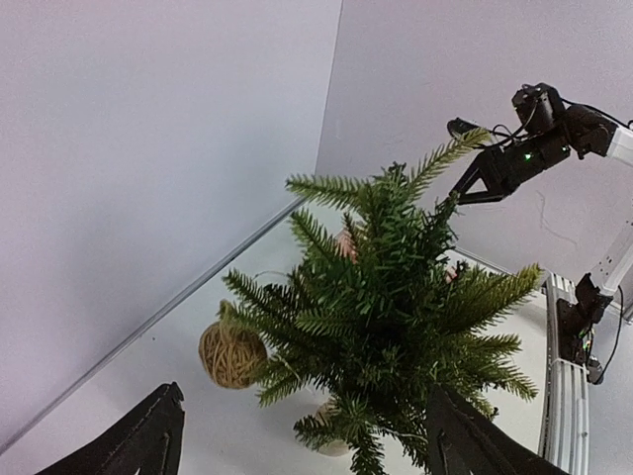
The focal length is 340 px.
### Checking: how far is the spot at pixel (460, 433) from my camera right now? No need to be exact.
3 in

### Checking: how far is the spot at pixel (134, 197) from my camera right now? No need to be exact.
17 in

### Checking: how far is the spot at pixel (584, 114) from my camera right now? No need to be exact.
14 in

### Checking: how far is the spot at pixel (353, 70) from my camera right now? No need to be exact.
31 in

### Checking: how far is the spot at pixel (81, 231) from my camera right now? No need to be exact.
15 in

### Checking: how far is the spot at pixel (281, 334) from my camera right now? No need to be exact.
9 in

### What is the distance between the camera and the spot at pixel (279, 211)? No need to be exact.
35 in

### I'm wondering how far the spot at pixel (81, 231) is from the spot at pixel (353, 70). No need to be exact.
28 in

